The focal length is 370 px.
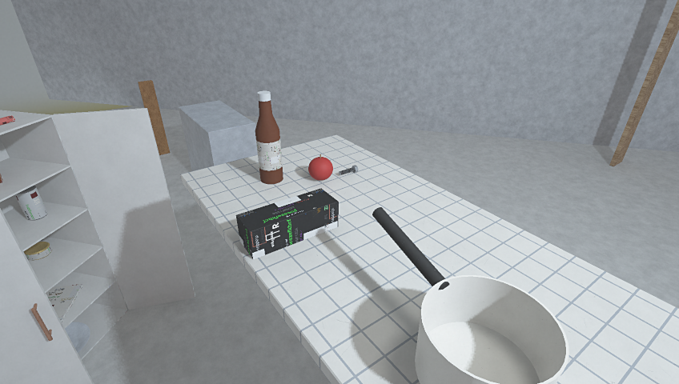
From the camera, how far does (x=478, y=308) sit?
0.549 m

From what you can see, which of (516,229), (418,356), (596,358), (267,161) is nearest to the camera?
(418,356)

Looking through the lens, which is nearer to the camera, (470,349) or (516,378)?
(516,378)

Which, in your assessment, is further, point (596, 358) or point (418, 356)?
point (596, 358)

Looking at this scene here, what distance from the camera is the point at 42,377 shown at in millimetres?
1185

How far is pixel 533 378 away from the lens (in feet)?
1.594

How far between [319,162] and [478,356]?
582 mm

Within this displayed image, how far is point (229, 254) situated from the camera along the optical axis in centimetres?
210.9

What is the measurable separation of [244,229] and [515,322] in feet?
1.550

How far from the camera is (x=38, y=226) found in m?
1.343

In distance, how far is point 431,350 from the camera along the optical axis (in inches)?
17.00

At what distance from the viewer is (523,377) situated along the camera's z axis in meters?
0.488

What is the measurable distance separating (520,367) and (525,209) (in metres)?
2.309

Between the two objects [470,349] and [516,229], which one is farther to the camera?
[516,229]

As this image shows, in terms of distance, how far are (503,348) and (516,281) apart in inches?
6.36

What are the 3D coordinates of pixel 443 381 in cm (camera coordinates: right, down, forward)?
(12.1, 22.0, 42.7)

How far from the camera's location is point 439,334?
54.5cm

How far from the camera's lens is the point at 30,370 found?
3.794 ft

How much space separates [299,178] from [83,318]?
1426 millimetres

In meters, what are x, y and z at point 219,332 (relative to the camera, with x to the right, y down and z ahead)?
(-0.535, 0.628, 1.637)

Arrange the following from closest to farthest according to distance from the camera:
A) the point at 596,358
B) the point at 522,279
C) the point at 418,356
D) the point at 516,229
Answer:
the point at 418,356 → the point at 596,358 → the point at 522,279 → the point at 516,229

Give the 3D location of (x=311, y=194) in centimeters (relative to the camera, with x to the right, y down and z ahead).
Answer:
(-6.1, 0.4, 78.3)

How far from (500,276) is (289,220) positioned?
15.82 inches
